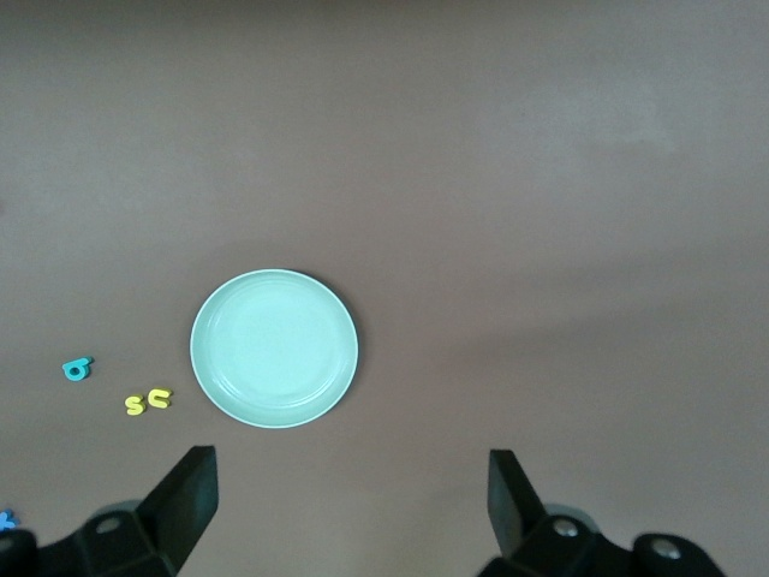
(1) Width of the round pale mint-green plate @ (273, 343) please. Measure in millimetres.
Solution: 198 mm
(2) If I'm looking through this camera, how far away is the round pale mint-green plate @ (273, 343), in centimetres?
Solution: 57.7 cm
